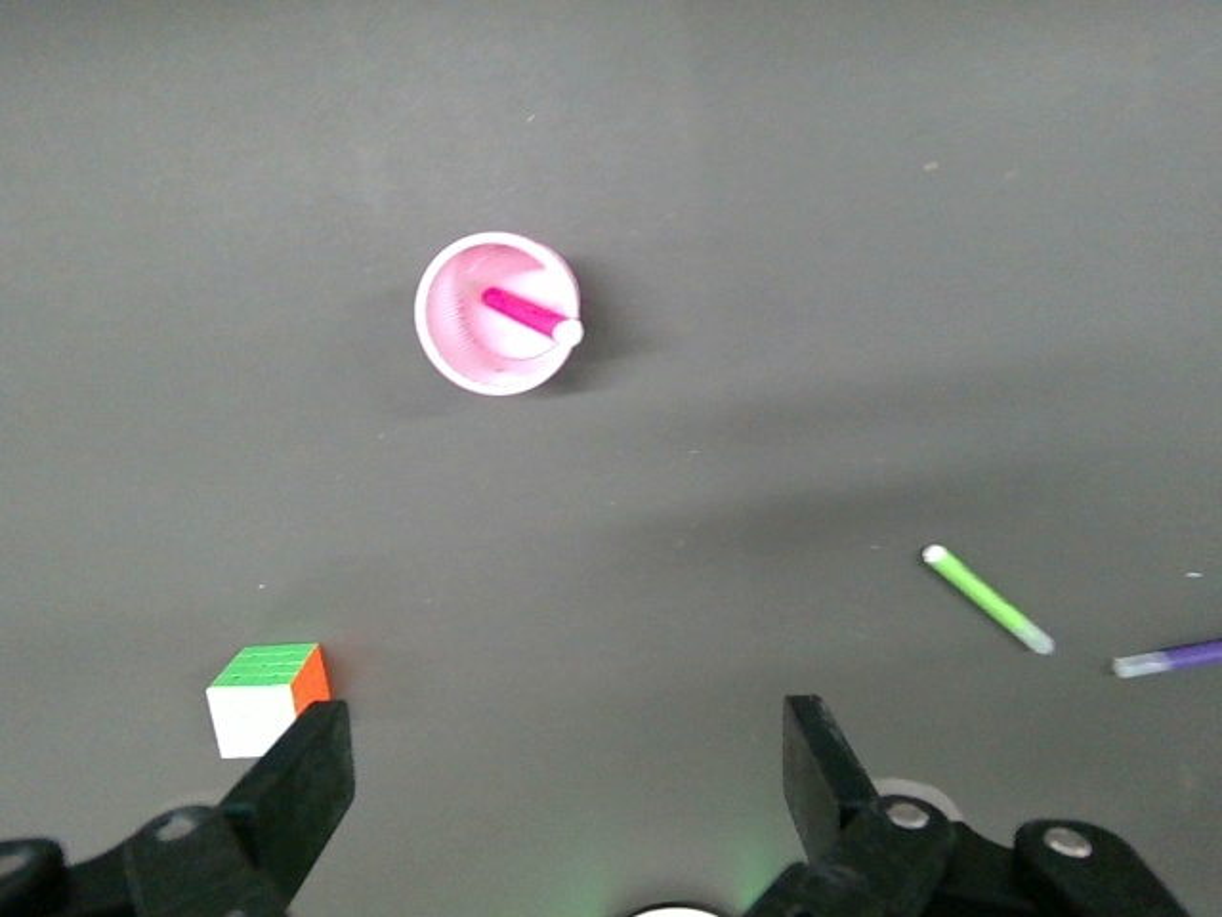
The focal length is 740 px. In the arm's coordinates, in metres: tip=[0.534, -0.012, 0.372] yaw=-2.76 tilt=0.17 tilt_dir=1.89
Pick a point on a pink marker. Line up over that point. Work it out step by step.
Pink marker: at (527, 314)
Where the gripper would land: (607, 417)
Gap right in the image ≈ -0.047 m
Gap up in the image ≈ 0.077 m
Image right, in the arm's axes = (cos(yaw), sin(yaw)) = (cos(-2.76), sin(-2.76)) = (-0.928, -0.372)
Image up, in the arm's axes = (-sin(yaw), cos(yaw)) = (0.372, -0.928)
Move = gap right × image right + gap up × image up = -0.047 × (-0.928, -0.372) + 0.077 × (0.372, -0.928) = (0.072, -0.054) m
Goal = tip + move = (0.534, -0.012) + (0.072, -0.054) = (0.606, -0.066) m
Distance to move = √(0.072² + (-0.054)²) = 0.090 m
Already lined up (within 0.02 m)? 0.090 ≥ 0.02, so no
